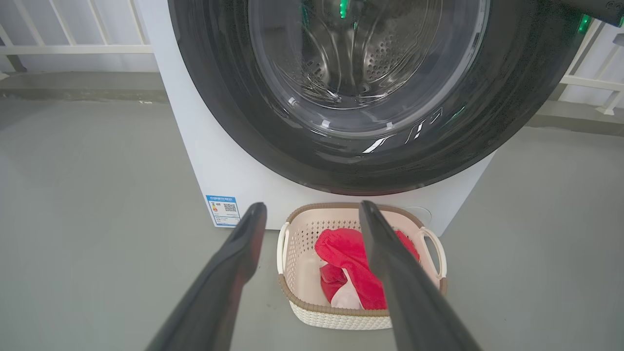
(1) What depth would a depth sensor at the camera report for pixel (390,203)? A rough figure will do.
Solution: 22 inches or so.
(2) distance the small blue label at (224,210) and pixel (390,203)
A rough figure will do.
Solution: I get 16 inches.
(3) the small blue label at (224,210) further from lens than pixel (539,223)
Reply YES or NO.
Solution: NO.
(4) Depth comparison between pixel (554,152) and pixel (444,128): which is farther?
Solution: I'd go with pixel (554,152).
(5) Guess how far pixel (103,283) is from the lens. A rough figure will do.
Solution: It's roughly 21 inches from the lens.
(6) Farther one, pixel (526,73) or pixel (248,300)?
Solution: The more distant is pixel (248,300).
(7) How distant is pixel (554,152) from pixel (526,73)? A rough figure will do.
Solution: Around 45 inches, point to point.
